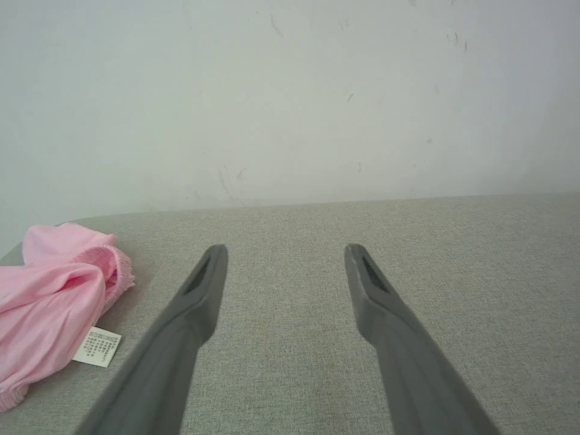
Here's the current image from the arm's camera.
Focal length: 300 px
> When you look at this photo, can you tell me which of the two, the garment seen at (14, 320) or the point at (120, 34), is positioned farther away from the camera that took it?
The point at (120, 34)
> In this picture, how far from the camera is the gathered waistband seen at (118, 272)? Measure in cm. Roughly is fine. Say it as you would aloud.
Twenty-seven centimetres
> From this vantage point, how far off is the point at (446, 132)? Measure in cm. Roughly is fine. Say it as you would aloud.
Fifty-three centimetres
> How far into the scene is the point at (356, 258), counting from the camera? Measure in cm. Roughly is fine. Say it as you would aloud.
Ten centimetres
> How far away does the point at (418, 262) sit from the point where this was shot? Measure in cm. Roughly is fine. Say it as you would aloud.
Thirty centimetres
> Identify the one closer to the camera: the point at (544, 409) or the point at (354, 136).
The point at (544, 409)
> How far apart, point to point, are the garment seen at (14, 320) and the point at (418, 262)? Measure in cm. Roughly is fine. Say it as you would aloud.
Thirty-five centimetres
